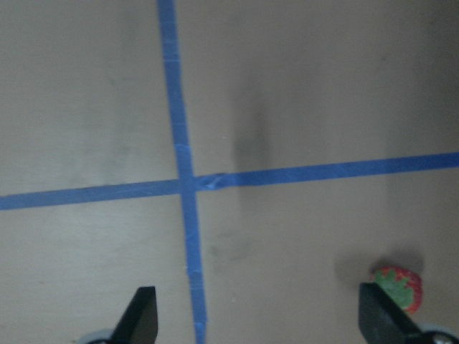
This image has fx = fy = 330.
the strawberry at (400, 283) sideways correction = right: 0.09m
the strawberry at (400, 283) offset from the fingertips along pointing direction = 0.04m
